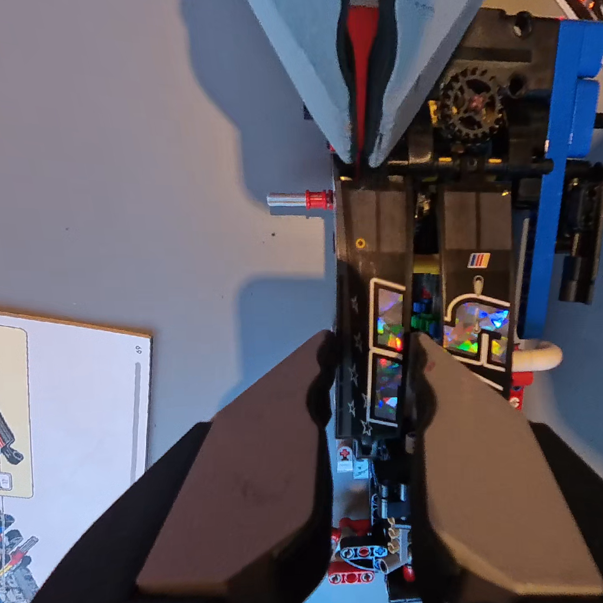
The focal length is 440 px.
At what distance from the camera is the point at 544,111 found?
0.453 feet

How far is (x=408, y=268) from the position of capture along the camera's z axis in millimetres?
135

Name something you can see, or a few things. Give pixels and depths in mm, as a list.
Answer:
- instruction booklet (80, 420): 217 mm
- lego model (451, 251): 135 mm

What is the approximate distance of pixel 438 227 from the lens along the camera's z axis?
0.138 m

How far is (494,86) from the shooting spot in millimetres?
134

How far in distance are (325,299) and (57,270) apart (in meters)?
0.113

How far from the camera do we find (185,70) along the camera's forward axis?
0.196 metres

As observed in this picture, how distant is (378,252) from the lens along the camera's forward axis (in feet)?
0.446

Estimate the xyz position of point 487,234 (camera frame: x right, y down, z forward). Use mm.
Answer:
(60, -20, 135)

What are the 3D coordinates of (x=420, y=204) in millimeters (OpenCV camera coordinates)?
(41, -30, 146)

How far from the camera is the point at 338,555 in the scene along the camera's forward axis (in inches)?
7.94

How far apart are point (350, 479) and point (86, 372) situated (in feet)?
0.442

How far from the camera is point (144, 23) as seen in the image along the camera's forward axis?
0.195 meters
